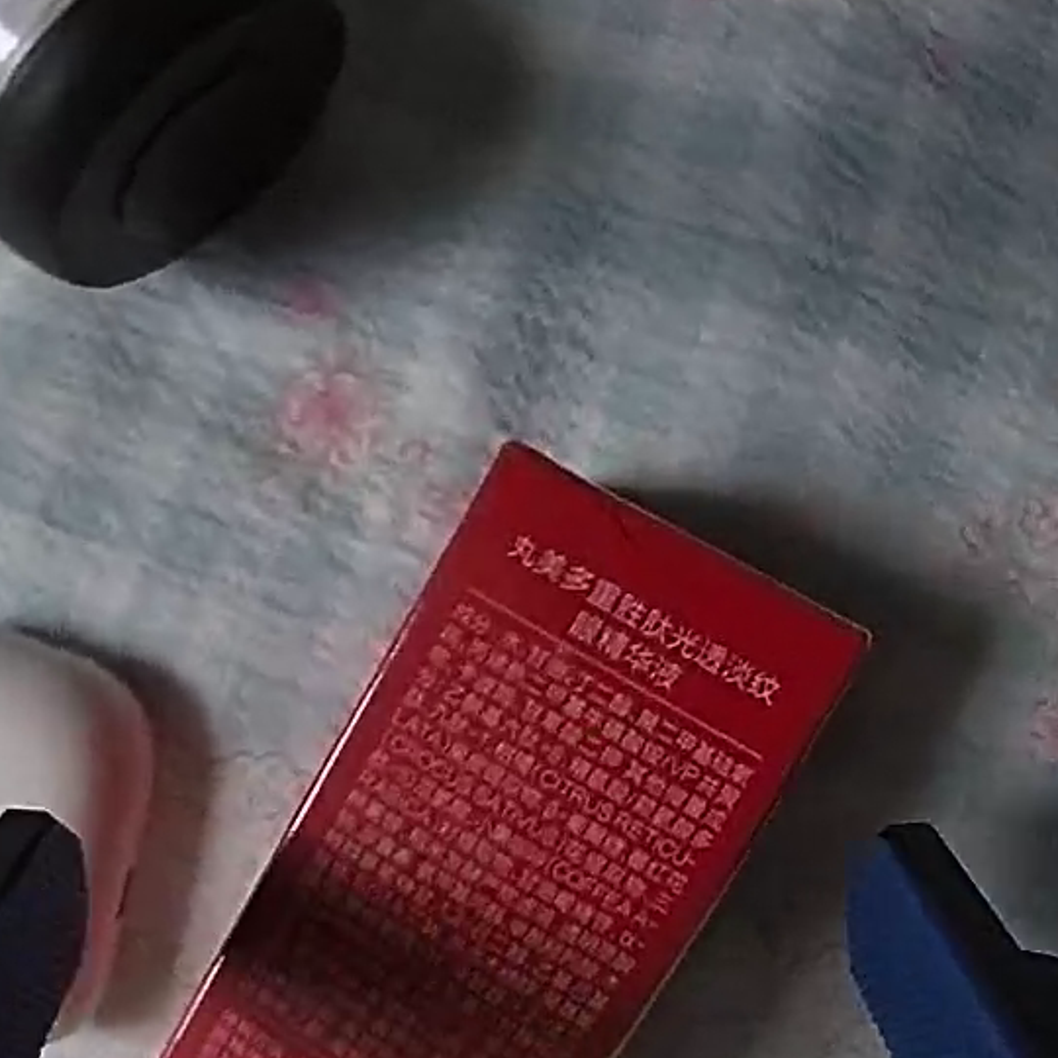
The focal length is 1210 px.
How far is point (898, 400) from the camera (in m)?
0.147
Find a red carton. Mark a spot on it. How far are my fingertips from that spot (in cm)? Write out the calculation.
Where the fingertips would meet: pixel (469, 835), depth ≈ 13.1 cm
Red carton: pixel (582, 721), depth ≈ 11.7 cm
Ahead = object depth − fingertip depth = 11.7 − 13.1 = -1.4 cm
Right of the fingertips ≈ 1.1 cm
Down from the fingertips ≈ -1.5 cm
Distance = √(ahead² + right² + down²) = √((-1.4)² + 1.1² + (-1.5)²) = 2.3 cm
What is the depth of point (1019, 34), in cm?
14.7
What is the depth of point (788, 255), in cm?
15.2
